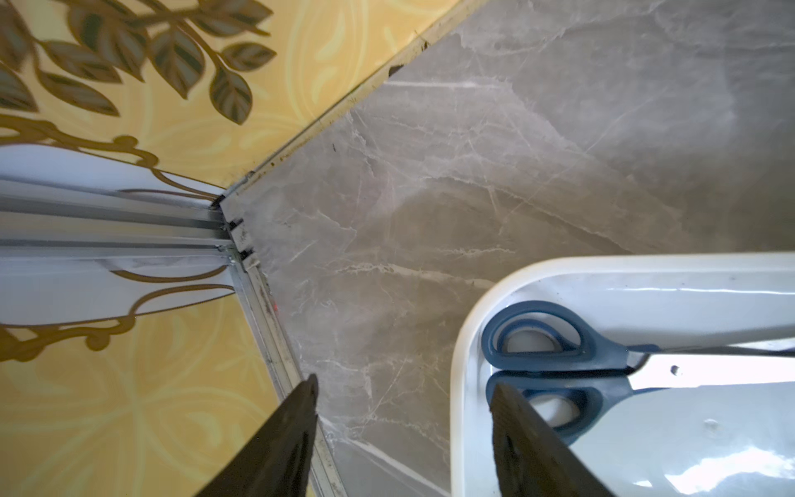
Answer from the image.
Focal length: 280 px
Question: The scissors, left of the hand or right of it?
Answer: right

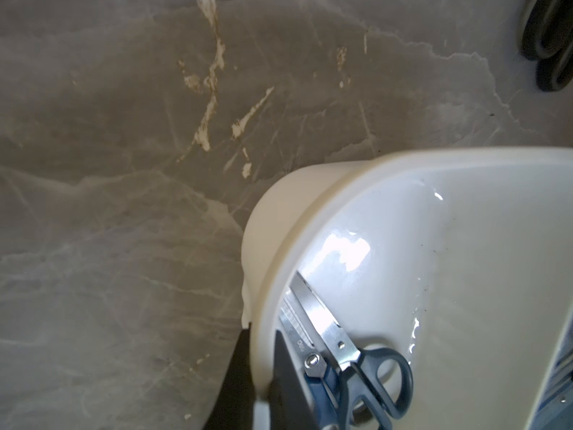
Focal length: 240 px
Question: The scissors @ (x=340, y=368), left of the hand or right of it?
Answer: right

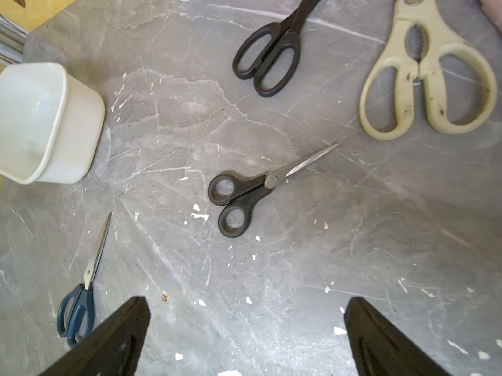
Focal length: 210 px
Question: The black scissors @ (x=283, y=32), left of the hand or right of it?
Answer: right

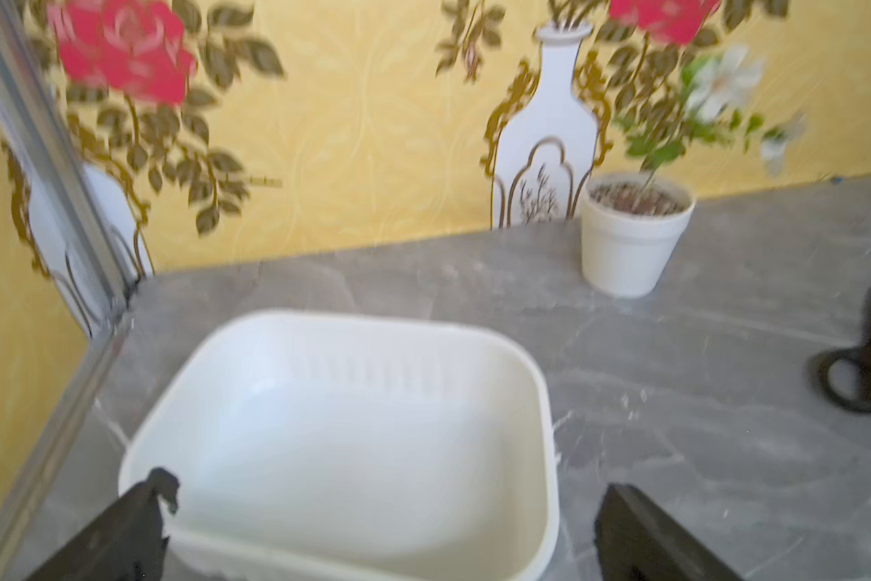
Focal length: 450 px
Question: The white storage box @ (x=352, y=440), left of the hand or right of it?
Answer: left

